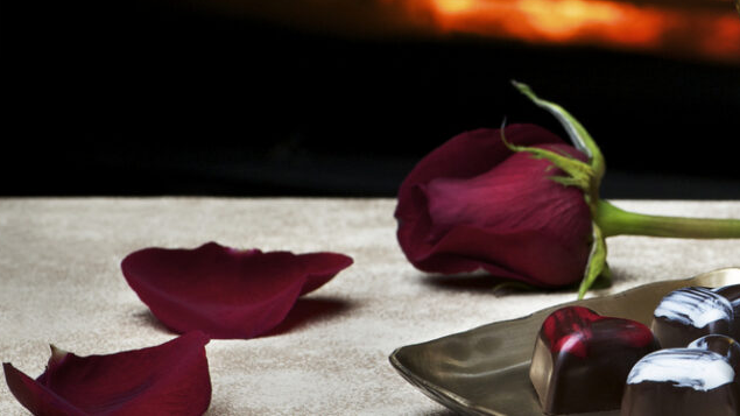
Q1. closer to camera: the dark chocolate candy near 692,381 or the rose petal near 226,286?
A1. dark chocolate candy

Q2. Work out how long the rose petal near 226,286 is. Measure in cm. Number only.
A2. 6.3

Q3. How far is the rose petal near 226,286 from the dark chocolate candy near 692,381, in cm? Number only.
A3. 16.8

